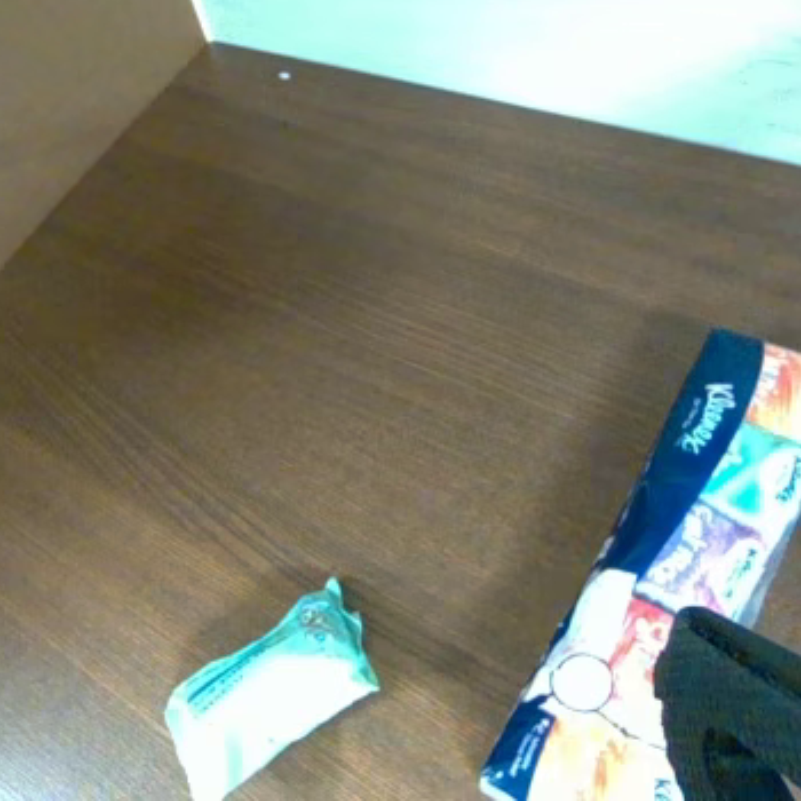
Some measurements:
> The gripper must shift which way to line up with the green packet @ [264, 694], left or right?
It's left for the green packet @ [264, 694].
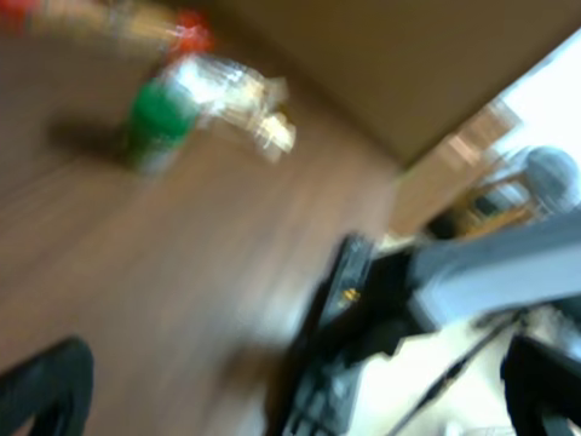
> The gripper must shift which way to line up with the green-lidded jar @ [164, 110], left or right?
It's left for the green-lidded jar @ [164, 110].
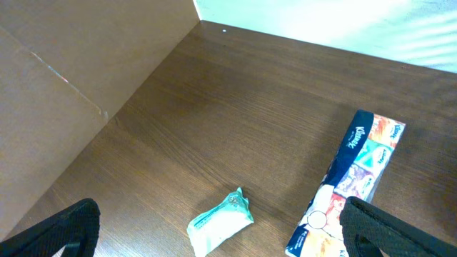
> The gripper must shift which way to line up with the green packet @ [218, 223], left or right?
It's left for the green packet @ [218, 223].
